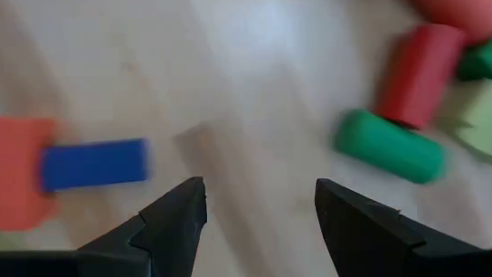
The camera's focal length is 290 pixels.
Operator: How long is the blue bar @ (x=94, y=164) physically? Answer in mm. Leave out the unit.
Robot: 58
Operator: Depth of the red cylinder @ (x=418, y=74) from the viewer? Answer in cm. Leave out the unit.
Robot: 16.8
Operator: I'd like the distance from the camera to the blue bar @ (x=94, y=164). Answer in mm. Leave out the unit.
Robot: 166
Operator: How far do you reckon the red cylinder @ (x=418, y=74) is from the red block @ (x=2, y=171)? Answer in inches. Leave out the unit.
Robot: 9.2
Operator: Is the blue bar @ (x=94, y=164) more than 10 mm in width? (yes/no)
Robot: Yes
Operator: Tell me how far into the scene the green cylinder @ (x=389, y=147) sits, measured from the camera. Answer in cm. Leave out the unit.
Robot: 16.8
